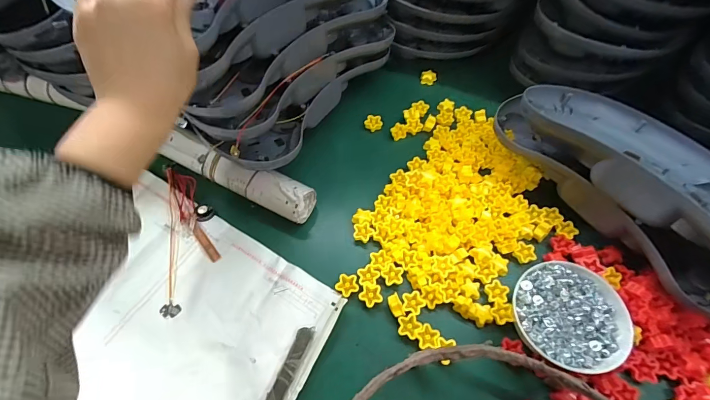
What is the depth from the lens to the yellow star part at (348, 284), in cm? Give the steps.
Opposite edges: (334, 286), (359, 286)
Physical size across the line of sight ≈ 3.0 cm
Apparent size = 359 − 334 = 25 px
Focal length ≈ 360 px
Depth = focal length × physical size / apparent size = 360 × 3.0 / 25 = 43.2 cm
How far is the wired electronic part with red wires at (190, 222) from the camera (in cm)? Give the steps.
Opposite edges: (173, 168), (167, 318)
Physical size across the line of sight ≈ 19.0 cm
Apparent size = √((173 − 167)² + (318 − 168)²) = 150 px
Depth = focal length × physical size / apparent size = 360 × 19.0 / 150 = 45.6 cm
